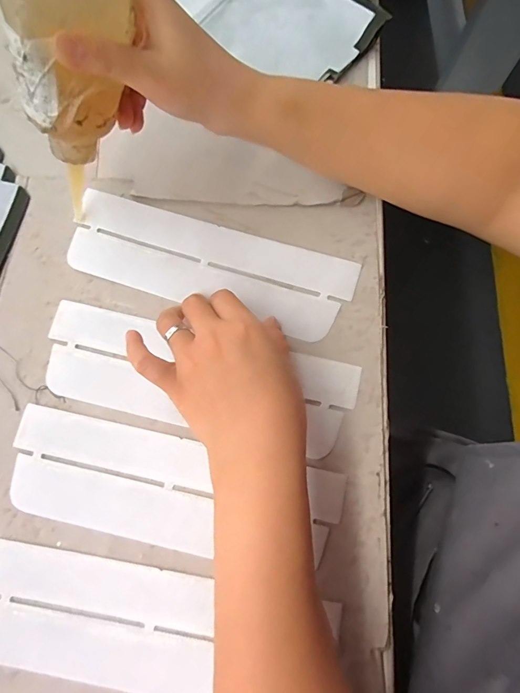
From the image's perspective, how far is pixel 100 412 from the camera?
0.283 meters

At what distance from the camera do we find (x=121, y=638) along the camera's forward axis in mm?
244

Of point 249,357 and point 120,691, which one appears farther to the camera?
point 120,691

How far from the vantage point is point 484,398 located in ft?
3.524

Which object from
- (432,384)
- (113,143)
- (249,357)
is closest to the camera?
(249,357)

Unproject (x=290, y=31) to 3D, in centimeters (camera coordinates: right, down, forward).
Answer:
(2.6, -27.4, 34.5)

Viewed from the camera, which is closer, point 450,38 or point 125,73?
point 125,73

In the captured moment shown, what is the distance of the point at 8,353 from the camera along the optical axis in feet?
0.964

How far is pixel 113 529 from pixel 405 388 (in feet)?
3.256

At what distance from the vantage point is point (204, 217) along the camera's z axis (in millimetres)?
319

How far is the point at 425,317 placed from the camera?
1.056m

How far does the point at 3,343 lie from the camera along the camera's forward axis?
296 mm

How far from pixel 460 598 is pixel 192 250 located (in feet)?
0.936

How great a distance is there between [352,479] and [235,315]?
13.5 centimetres

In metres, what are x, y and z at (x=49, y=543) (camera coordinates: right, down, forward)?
(-0.139, 0.130, 0.262)

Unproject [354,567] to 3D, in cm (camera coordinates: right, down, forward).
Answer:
(6.0, 14.0, 25.1)

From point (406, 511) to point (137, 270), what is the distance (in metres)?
0.310

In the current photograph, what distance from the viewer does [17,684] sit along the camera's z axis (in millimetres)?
245

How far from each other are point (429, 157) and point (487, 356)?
94.5 cm

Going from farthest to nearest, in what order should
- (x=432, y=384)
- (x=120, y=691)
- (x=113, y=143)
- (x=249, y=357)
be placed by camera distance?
1. (x=432, y=384)
2. (x=113, y=143)
3. (x=120, y=691)
4. (x=249, y=357)

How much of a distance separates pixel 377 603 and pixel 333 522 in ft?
0.172

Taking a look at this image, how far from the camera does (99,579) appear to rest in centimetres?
25.6

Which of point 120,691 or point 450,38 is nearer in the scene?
point 120,691
